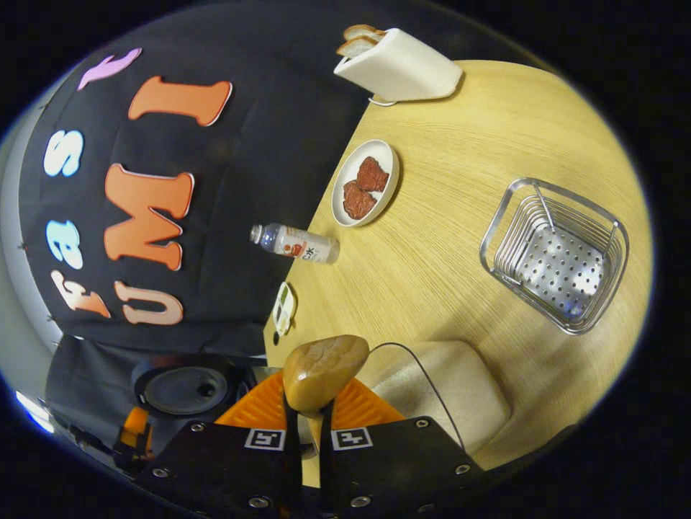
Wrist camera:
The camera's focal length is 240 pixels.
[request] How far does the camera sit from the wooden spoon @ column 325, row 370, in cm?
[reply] 8.4 centimeters
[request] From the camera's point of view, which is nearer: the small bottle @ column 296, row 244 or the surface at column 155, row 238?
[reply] The small bottle @ column 296, row 244
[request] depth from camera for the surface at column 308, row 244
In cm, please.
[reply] 46.8 centimeters
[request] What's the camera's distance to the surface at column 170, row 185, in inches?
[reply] 19.2 inches
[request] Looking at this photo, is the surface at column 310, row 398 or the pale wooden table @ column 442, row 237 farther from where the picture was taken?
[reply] The pale wooden table @ column 442, row 237
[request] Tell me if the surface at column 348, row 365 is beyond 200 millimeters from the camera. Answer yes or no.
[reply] No
